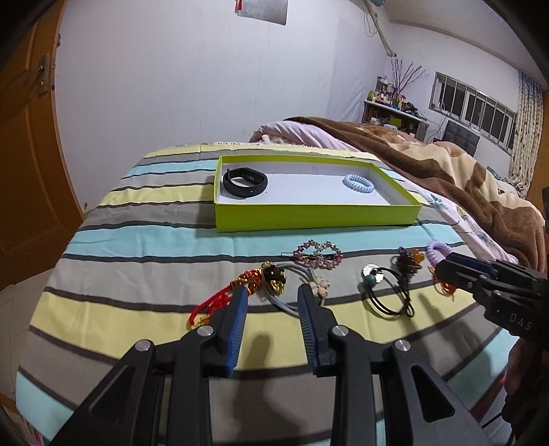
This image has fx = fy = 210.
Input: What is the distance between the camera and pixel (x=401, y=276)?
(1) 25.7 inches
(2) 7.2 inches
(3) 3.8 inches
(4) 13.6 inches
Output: 2
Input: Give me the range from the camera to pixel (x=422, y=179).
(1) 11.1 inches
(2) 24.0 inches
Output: 2
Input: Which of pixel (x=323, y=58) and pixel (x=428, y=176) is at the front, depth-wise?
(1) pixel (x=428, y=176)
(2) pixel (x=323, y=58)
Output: 1
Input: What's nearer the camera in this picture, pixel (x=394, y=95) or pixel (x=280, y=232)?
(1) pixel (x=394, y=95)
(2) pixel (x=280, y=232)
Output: 2
